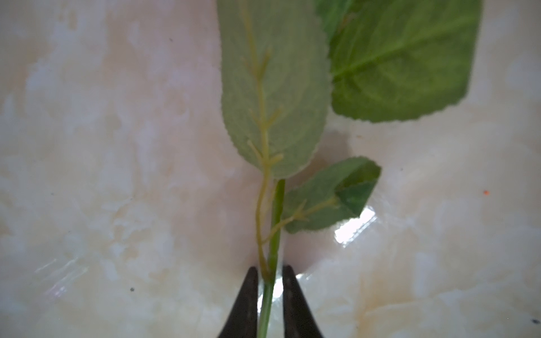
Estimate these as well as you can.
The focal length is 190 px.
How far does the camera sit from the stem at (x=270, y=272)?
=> It's roughly 3.6 inches from the lens.
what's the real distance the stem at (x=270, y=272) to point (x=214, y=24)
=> Roughly 4.0 inches.
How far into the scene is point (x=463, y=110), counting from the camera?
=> It's 2.8 inches away.
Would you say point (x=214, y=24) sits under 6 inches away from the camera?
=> yes
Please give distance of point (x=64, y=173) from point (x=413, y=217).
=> They're about 6.3 inches apart.
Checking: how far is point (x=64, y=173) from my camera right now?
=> 3.5 inches or so.
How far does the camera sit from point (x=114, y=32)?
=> Looks like 2.9 inches.
